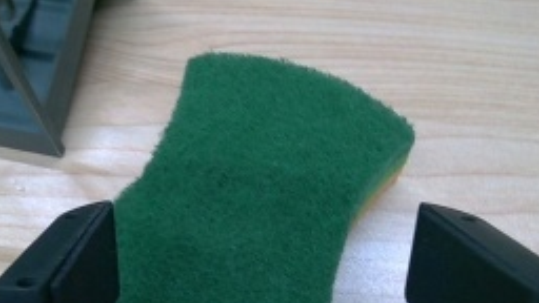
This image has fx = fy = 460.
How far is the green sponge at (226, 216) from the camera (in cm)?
12.5
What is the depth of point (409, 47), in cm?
18.6
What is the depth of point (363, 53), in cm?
18.6
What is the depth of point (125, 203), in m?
0.126
